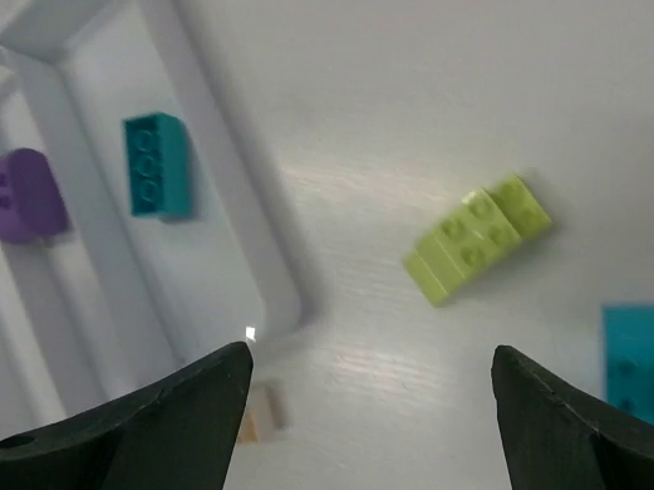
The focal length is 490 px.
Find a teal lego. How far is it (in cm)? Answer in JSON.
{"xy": [156, 165], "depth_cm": 31.4}
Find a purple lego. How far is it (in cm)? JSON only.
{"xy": [21, 195], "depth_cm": 33.7}
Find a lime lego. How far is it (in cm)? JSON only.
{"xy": [477, 236], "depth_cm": 23.3}
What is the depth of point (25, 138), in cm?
37.7
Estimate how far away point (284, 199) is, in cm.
30.9
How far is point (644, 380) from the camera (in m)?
0.196
